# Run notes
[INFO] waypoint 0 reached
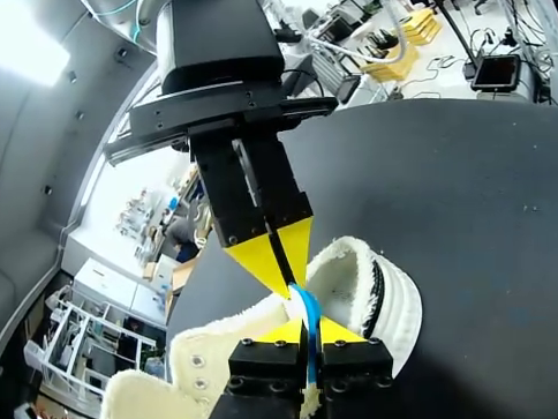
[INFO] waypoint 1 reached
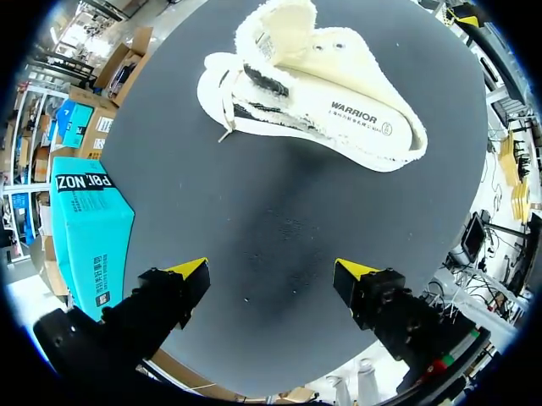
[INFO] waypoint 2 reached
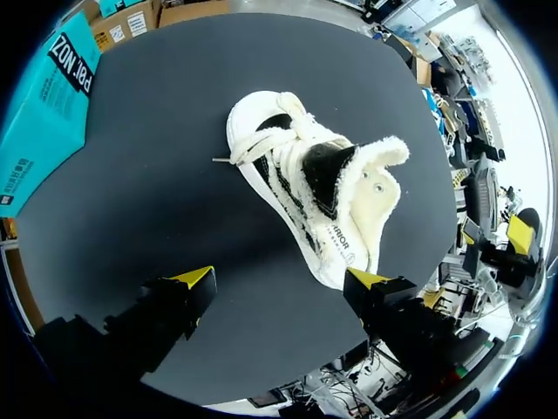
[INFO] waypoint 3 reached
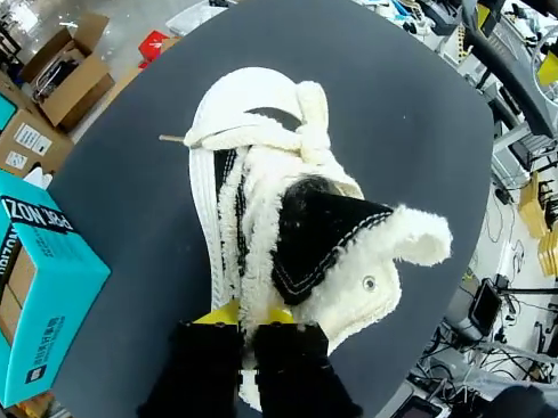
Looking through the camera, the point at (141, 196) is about thirty centimetres away.
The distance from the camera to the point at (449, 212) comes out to thirty-four centimetres.
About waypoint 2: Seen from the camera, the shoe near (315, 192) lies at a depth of twelve centimetres.
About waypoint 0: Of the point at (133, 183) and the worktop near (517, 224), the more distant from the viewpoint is the point at (133, 183).
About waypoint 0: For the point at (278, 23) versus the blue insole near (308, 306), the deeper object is the point at (278, 23).
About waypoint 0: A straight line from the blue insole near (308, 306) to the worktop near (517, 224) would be thirteen centimetres long.
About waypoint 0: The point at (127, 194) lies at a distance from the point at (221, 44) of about four hundred seventy-nine centimetres.
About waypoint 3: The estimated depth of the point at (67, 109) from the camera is eighty-three centimetres.
